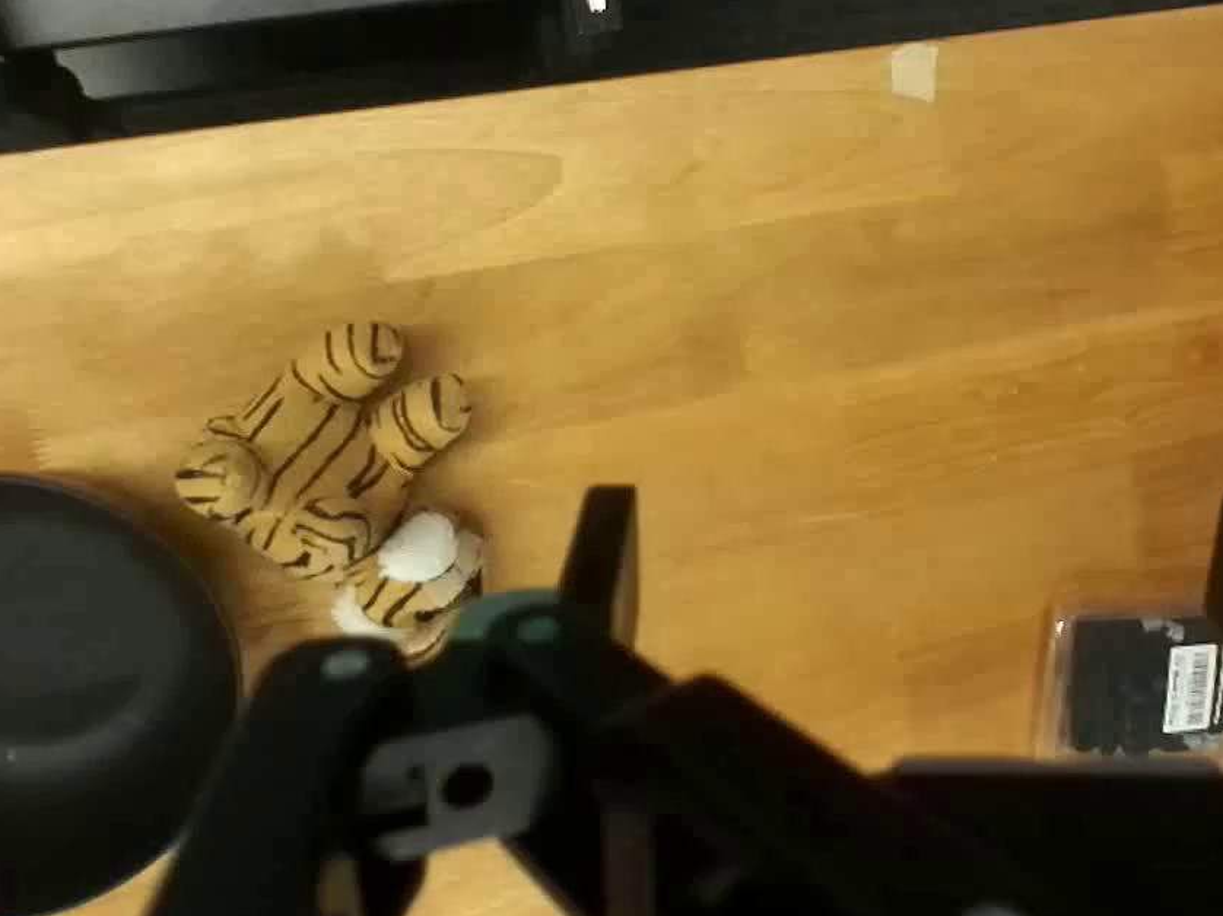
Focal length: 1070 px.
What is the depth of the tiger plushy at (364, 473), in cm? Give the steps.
True size ≈ 10.6 cm
Edge pixels: (260, 392), (481, 564)
Size in the image = √((481 - 260)² + (564 - 392)²) = 280 px
Distance from the camera = focal length × true size / size in the image = 1070 × 10.6 / 280 = 40.5 cm
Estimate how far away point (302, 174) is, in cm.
43.8
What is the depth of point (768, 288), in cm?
49.8
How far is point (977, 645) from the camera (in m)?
0.56
